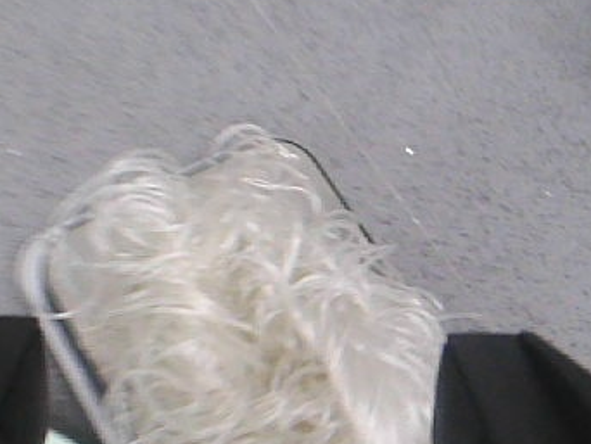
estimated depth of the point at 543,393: 9.8 cm
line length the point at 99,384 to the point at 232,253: 8.7 cm
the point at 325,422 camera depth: 29.2 cm
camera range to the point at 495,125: 48.8 cm
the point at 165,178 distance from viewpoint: 32.0 cm
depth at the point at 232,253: 30.6 cm
